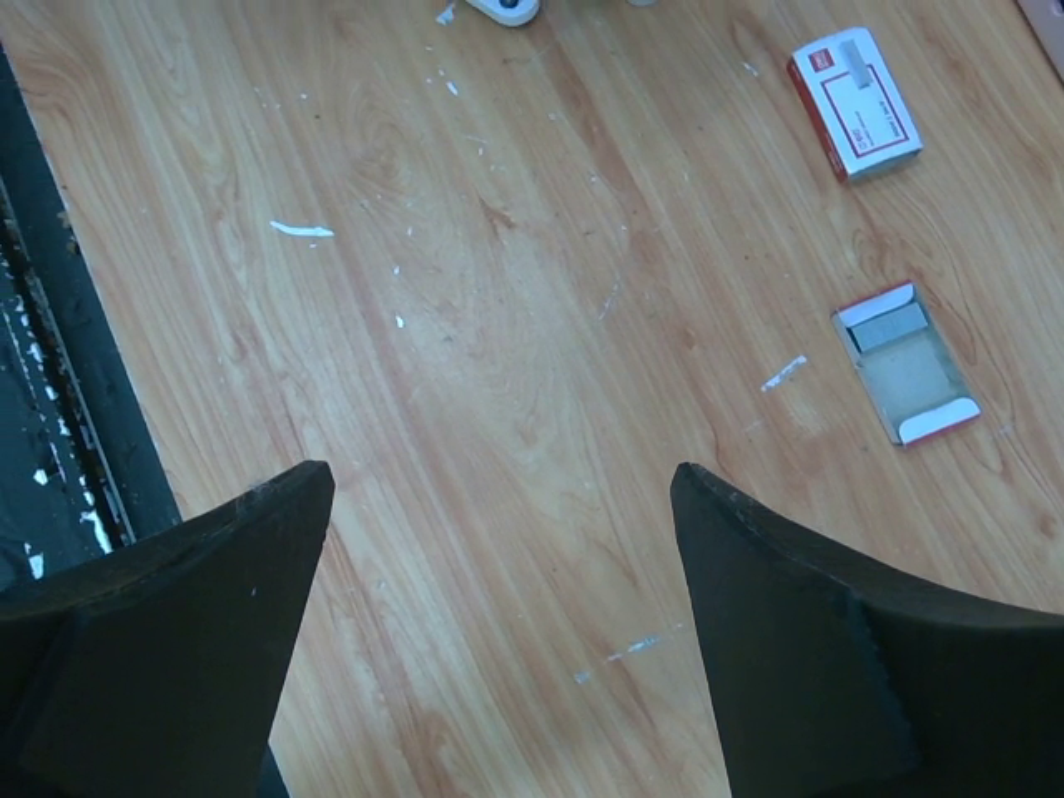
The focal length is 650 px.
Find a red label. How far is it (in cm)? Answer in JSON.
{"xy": [857, 103], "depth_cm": 30.7}
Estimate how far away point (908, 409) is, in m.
0.298
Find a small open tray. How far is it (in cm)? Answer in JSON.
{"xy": [906, 363], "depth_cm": 30.0}
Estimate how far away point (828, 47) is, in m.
0.312
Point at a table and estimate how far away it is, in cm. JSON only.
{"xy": [301, 230], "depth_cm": 32.9}
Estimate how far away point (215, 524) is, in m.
0.104
